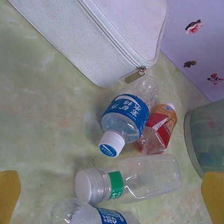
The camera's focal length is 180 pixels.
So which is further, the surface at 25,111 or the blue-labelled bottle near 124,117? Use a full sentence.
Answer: Ranking the surface at 25,111 and the blue-labelled bottle near 124,117 by depth, the farther comes out as the blue-labelled bottle near 124,117.
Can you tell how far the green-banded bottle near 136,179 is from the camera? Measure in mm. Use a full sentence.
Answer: From the lens, the green-banded bottle near 136,179 is about 238 mm away.
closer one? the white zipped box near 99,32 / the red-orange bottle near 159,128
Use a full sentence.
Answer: In this photo, of the white zipped box near 99,32 and the red-orange bottle near 159,128, the one closer to the camera is the white zipped box.
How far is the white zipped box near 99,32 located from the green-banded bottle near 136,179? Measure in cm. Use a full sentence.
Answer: The distance of the white zipped box near 99,32 from the green-banded bottle near 136,179 is about 19.2 cm.
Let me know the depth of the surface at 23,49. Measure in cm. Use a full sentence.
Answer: Along the camera's viewing axis, the surface at 23,49 is 23.0 cm out.
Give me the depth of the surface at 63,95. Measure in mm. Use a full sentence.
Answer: The distance between the lens and the surface at 63,95 is 254 mm.
